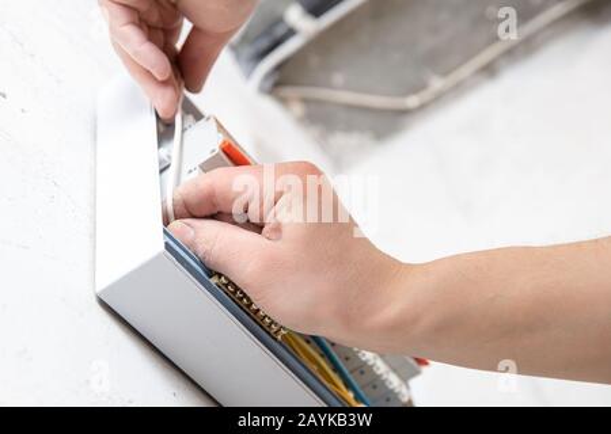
What distance is the blue wire @ x=341, y=369 from the camera at? Use m. Just the number.
0.829
What's the depth of the point at x=80, y=255 in this frame? Use m. Just the number.
0.718
Please report the distance between the lens and the point at x=350, y=332. Use m. Just the number.
0.687
From the camera, how far is the point at x=188, y=76? Use m. Just the number.
0.856
How much distance separates the camera from the point at x=64, y=86? Use m. Just the number.
0.790
Give the 3D distance separating the point at x=350, y=332 and the blue wire @ x=341, y=369. Use m. Just the number.
0.150
Between the point at x=64, y=86 and the point at x=80, y=255, how far is it? Use m. Just the number.
0.150
